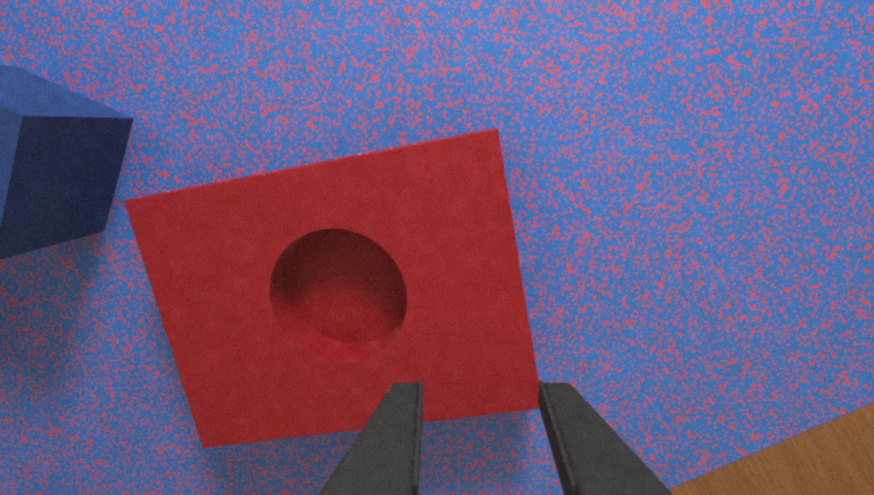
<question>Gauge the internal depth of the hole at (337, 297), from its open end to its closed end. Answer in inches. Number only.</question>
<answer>0.6</answer>
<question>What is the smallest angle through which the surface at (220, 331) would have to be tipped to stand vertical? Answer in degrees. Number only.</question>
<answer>90</answer>
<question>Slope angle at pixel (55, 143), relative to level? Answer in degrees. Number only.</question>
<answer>90</answer>
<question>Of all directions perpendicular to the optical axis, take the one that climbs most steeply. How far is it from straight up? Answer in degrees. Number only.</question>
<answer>76</answer>
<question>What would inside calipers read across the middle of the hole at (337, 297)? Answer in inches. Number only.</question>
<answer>1.8</answer>
